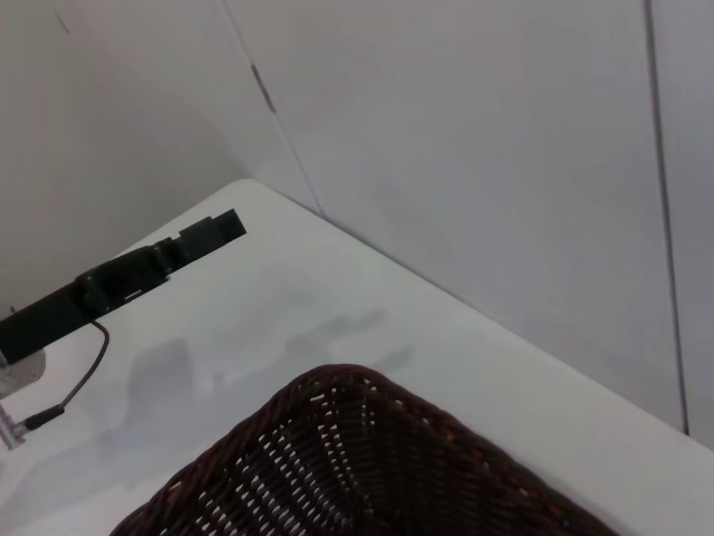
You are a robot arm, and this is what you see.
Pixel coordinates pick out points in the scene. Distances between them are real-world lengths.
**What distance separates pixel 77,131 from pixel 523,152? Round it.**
roughly 93 cm

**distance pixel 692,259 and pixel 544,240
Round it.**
roughly 9 cm

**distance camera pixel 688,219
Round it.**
roughly 26 cm

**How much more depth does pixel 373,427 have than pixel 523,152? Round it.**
roughly 7 cm

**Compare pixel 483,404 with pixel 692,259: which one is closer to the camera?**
pixel 692,259

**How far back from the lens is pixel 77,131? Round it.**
roughly 107 cm

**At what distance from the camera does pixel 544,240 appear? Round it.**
roughly 36 cm

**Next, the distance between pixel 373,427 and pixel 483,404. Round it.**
roughly 9 cm

